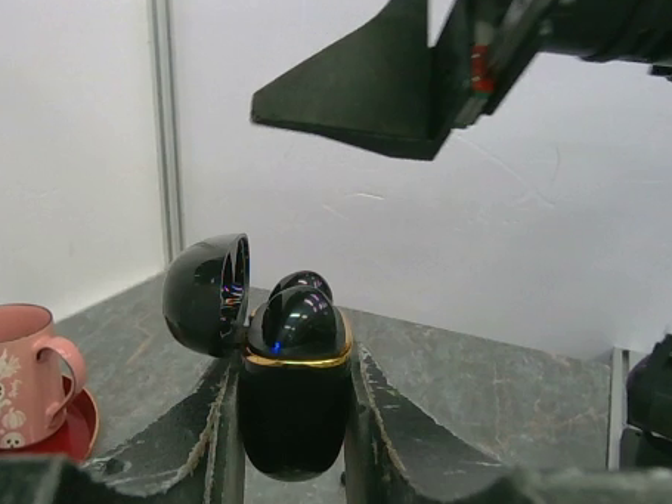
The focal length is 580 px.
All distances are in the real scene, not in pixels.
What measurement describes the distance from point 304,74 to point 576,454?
0.49 meters

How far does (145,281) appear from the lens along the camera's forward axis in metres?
0.95

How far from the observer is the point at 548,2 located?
183 mm

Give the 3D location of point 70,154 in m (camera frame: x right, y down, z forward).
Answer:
(-0.381, -0.140, 0.816)

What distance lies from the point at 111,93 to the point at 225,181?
219 mm

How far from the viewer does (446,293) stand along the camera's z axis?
85.3 cm

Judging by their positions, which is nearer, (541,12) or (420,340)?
(541,12)

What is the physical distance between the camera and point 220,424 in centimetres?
9.2

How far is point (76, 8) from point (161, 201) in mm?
334

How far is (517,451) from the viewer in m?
0.57

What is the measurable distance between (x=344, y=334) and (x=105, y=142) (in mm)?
850

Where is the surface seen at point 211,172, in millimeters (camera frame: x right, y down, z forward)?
(-209, -133, 973)

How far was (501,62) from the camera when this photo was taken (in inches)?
8.20

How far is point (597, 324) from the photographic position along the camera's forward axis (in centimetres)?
78.1

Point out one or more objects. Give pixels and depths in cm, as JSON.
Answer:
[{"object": "black charging case", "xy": [293, 398], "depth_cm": 10.6}]

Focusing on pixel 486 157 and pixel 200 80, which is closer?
pixel 486 157

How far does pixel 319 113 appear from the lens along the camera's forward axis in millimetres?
245
